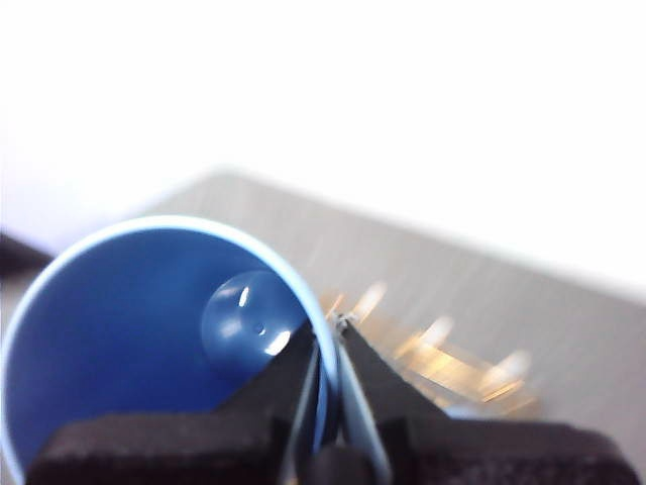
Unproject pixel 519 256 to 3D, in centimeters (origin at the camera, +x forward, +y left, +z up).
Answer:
(77.4, -31.9, -2.6)

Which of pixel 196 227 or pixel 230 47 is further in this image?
pixel 230 47

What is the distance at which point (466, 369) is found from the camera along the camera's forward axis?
60.5cm

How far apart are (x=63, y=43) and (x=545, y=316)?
3.271 feet

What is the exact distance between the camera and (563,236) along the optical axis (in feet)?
2.525

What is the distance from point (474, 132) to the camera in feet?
2.499

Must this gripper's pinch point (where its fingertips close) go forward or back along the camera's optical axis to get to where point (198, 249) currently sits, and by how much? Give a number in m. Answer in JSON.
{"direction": "forward", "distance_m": 0.034}

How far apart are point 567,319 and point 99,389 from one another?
2.170ft

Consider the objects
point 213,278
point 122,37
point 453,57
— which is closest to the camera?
point 213,278

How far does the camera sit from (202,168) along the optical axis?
104.4 cm

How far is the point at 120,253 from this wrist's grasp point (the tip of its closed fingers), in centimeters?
7.4

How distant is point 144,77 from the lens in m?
0.907

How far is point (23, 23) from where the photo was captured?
2.881 ft

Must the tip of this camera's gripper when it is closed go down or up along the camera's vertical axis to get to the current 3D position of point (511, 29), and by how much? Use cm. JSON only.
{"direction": "up", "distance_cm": 32.7}

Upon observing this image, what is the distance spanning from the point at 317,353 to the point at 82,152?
42.06 inches

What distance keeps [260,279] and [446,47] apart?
0.638 metres

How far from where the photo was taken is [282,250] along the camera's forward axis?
2.668ft

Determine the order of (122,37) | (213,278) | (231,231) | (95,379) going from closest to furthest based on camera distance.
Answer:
(231,231), (95,379), (213,278), (122,37)

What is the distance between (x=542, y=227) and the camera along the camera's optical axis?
783 millimetres

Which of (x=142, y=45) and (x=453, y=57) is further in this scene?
(x=142, y=45)

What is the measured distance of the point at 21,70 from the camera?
920mm

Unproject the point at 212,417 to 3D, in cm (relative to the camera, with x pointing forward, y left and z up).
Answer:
(5.8, 1.5, -2.2)

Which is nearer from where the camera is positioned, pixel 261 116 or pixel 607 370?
pixel 607 370

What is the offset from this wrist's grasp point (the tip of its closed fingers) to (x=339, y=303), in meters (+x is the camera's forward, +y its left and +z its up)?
(0.584, -0.012, -0.068)

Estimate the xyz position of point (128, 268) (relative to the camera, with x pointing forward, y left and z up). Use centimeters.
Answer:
(14.9, 6.6, -0.9)

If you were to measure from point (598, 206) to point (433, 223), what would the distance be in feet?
0.871

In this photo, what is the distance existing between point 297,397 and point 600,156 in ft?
2.382
